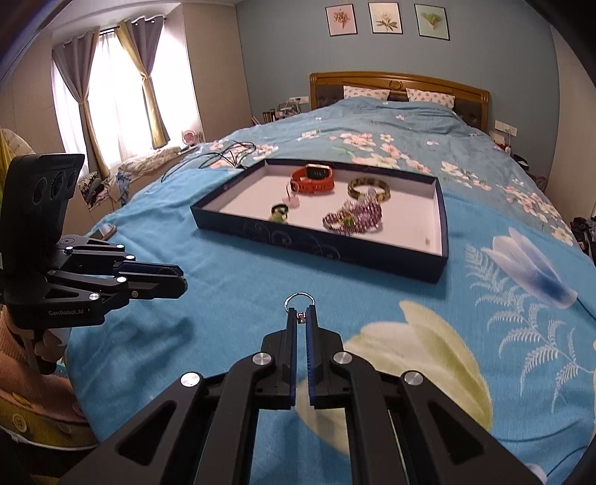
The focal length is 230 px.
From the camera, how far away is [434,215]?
25.5 centimetres

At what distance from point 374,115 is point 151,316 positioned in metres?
1.541

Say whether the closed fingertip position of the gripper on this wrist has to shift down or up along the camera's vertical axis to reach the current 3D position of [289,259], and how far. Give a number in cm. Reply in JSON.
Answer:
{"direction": "up", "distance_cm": 3.6}

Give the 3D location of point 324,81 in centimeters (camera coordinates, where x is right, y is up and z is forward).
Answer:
(25.8, 182.0, 183.8)

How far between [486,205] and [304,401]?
0.594 meters

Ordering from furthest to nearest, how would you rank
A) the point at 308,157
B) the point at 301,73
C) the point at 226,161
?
the point at 301,73 → the point at 226,161 → the point at 308,157

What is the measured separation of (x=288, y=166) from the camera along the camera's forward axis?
1.241 feet

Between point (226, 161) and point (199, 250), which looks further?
point (226, 161)

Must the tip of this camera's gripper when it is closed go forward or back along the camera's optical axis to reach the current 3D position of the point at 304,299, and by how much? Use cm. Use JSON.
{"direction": "forward", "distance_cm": 5.6}

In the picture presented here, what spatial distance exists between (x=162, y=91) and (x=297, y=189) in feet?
8.723

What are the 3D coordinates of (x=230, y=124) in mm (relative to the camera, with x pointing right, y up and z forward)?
(-845, 1629, 2361)

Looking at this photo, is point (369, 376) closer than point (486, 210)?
Yes

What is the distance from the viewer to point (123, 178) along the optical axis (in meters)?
1.542

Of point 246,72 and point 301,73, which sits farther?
point 246,72

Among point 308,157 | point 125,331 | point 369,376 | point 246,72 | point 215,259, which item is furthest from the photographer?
point 246,72

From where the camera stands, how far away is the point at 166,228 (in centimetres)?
30.3

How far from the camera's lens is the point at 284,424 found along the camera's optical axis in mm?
112

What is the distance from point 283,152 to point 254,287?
57.8cm

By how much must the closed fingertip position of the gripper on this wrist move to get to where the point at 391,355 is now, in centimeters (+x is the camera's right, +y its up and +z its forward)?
(6.2, -3.0, 0.9)

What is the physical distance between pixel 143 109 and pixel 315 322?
111.73 inches

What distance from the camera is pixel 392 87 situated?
1538 mm

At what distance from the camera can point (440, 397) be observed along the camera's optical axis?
0.054 metres

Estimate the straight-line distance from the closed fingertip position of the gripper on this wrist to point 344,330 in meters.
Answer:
0.047

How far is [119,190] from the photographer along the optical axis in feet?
4.940

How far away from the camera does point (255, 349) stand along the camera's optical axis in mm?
155

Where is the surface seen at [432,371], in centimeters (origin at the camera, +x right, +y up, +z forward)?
(9.0, -7.6, 12.2)

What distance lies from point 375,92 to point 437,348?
2.190 meters
